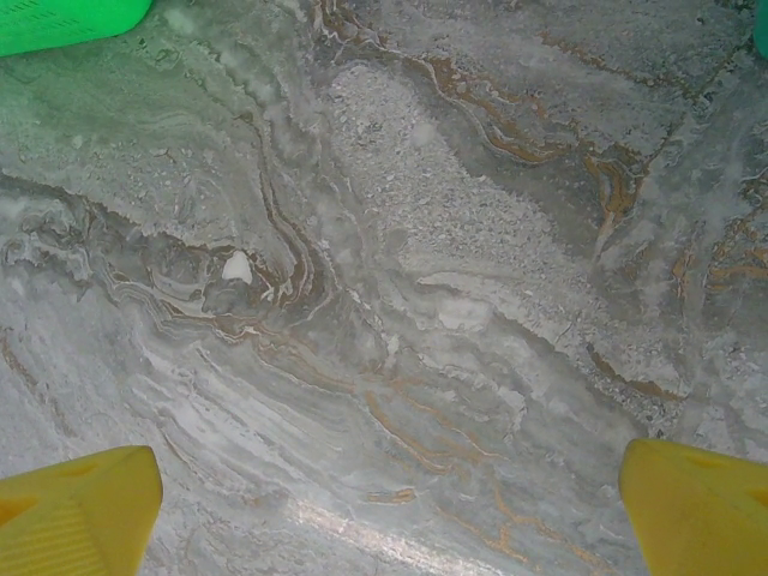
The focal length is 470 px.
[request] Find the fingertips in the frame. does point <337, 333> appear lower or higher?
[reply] In the frame, point <337, 333> appears higher than the fingertips.
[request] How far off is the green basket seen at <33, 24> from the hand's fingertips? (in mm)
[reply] I estimate 362 mm.
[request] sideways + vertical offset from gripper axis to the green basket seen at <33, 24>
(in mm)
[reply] The gripper should go 223 mm left and 98 mm up.
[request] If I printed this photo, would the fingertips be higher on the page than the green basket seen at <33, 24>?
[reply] No.
